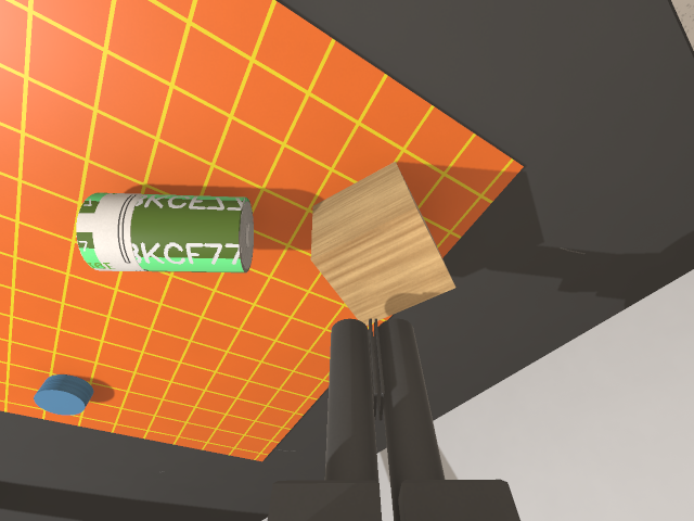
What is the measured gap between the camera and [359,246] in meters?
0.13

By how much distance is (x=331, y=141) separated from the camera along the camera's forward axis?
0.15m

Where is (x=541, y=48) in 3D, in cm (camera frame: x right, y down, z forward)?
(7.4, -8.1, 13.6)

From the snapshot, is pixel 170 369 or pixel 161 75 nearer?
pixel 161 75

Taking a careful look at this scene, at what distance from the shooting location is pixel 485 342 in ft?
0.78

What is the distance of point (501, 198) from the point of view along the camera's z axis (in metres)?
0.17

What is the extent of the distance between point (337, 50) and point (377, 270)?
83 millimetres

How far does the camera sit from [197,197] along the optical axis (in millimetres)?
148

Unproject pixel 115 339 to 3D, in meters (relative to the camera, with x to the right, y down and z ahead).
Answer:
(-0.139, 0.047, 0.213)

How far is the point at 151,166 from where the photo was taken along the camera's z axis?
0.500 feet

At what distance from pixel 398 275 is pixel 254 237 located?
3.05 inches

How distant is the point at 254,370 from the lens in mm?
238

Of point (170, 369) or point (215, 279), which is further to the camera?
point (170, 369)

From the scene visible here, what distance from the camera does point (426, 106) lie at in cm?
14.4

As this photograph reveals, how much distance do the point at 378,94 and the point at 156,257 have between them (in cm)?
10.9

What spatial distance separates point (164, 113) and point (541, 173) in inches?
6.55

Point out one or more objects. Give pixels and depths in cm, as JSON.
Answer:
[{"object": "cap", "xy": [64, 394], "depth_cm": 22.3}, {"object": "battery", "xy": [166, 232], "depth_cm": 13.8}, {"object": "cube", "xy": [377, 248], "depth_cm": 13.2}]
